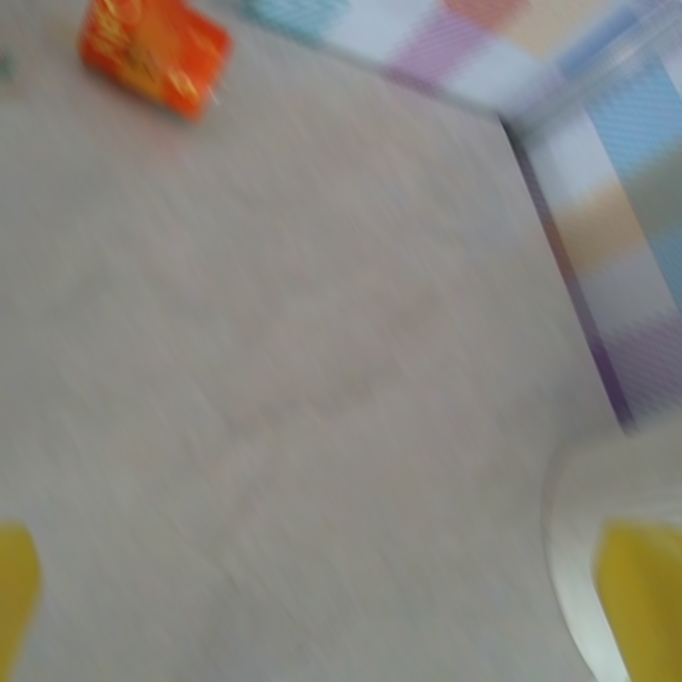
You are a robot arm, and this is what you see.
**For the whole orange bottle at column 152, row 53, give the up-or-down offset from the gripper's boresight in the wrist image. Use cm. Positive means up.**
+8.2

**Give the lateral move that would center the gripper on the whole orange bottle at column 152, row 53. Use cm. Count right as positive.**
-9.3

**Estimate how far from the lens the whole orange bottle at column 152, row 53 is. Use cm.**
32.3

